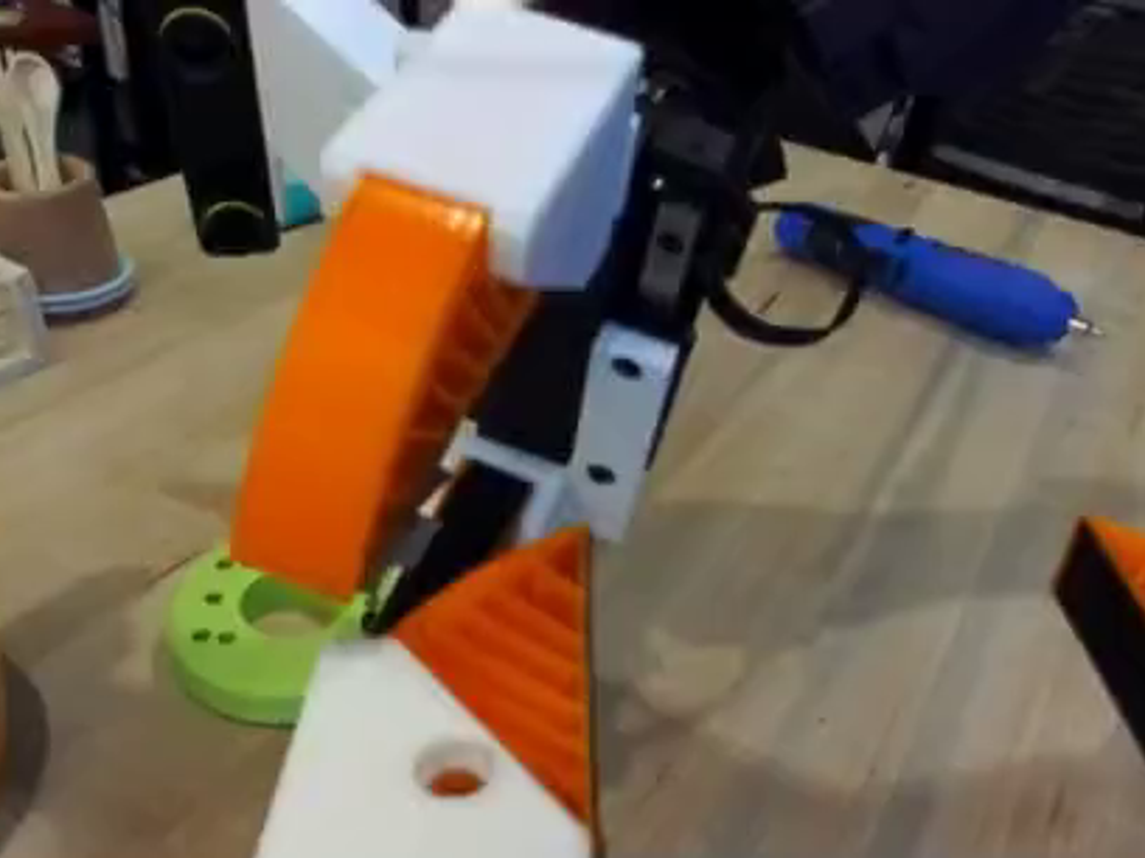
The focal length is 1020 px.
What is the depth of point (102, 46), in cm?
250.9
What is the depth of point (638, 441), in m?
0.237
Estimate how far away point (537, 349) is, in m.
0.228
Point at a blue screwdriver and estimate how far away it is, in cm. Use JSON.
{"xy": [978, 293], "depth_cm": 63.5}
